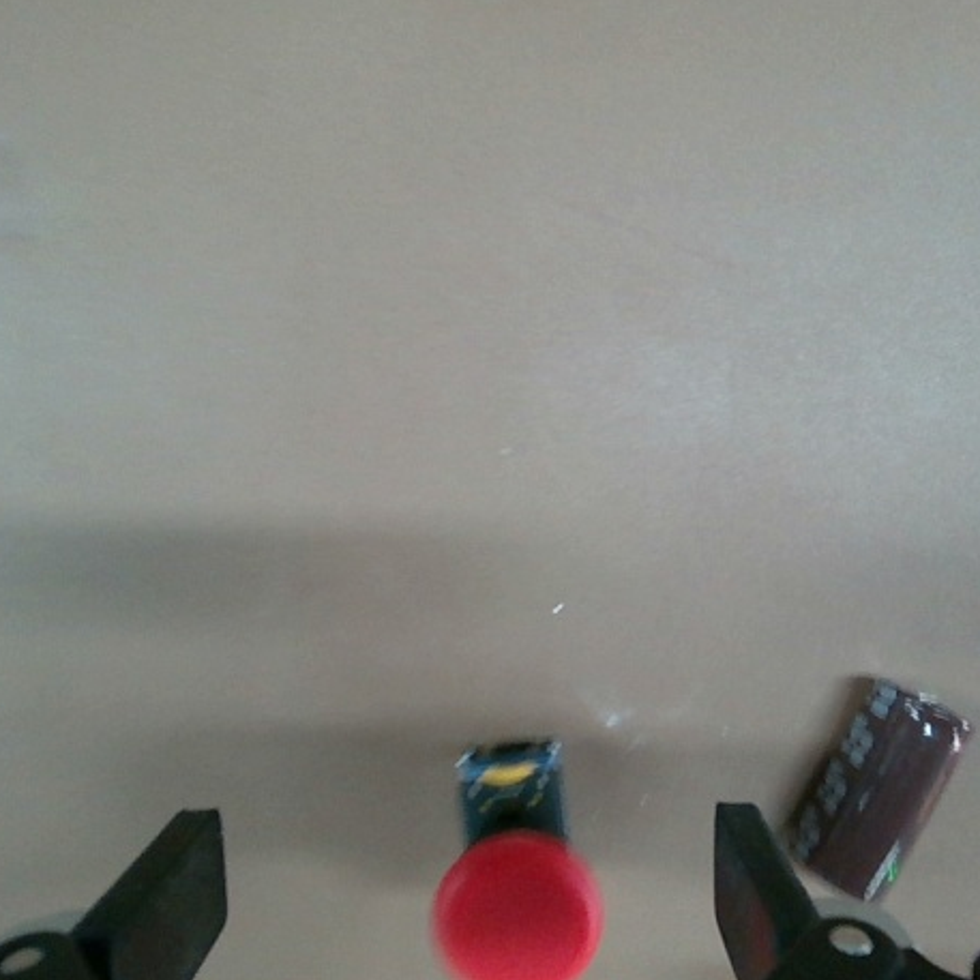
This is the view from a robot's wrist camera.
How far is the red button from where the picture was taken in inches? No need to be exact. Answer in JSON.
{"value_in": 7}

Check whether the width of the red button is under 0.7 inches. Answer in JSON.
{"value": false}

